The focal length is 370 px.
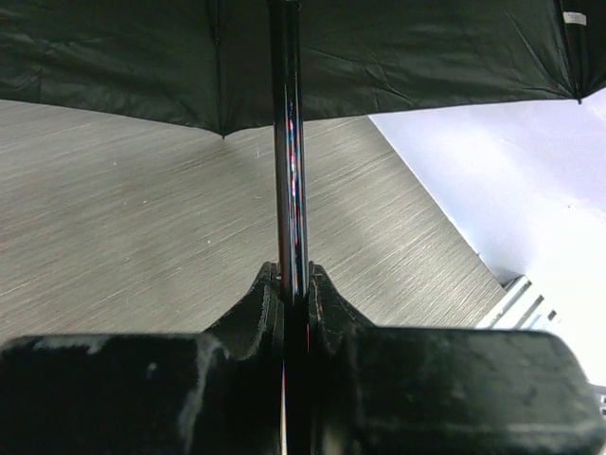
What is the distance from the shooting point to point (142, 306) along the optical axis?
0.395 m

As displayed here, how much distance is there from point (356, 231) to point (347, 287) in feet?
0.291

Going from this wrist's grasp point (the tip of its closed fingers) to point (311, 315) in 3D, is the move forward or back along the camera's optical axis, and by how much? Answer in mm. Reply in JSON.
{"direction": "back", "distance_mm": 50}

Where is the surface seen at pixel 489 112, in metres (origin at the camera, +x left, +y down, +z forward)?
(-0.271, -0.172, 0.540)

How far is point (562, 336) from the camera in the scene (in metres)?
0.587

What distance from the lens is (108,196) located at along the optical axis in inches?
17.16

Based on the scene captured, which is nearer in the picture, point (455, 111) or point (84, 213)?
point (84, 213)

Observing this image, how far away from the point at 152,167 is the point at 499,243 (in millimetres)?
557

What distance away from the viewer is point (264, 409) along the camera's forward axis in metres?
0.075

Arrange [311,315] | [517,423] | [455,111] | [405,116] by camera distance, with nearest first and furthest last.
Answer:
1. [517,423]
2. [311,315]
3. [455,111]
4. [405,116]

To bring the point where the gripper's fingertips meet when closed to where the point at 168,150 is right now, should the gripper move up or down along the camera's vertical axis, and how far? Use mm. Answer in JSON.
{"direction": "up", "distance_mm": 123}

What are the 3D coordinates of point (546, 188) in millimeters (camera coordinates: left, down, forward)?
(-351, -60, 533)

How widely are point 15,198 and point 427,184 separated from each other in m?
0.579

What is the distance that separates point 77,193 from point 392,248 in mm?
417

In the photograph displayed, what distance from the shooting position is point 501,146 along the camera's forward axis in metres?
0.552

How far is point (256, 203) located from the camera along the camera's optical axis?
19.76 inches

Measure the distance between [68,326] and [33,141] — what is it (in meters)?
0.227

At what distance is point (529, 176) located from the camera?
21.38 inches

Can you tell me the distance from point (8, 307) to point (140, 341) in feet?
1.386

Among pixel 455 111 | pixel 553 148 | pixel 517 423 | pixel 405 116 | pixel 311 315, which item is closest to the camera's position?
pixel 517 423

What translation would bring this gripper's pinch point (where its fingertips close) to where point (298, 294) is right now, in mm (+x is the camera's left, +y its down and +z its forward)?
(-2, 1, -41)

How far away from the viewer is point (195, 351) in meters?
0.039

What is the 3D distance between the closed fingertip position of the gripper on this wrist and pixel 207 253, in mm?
319

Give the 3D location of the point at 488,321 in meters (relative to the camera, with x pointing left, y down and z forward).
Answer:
(-0.274, 0.137, 0.550)

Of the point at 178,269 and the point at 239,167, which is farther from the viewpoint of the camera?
the point at 239,167

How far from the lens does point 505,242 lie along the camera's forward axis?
620 millimetres

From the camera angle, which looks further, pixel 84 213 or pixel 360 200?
pixel 360 200
